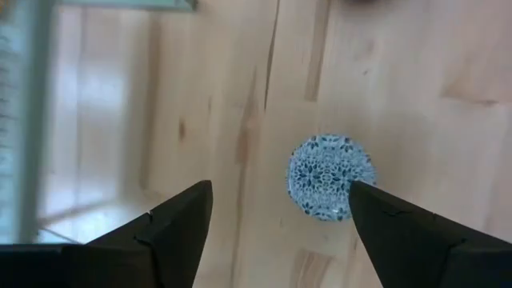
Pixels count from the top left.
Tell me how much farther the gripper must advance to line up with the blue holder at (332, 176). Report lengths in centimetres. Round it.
10 centimetres
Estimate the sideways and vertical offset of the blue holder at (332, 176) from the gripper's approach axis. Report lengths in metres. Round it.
0.05 metres to the right, 0.04 metres down
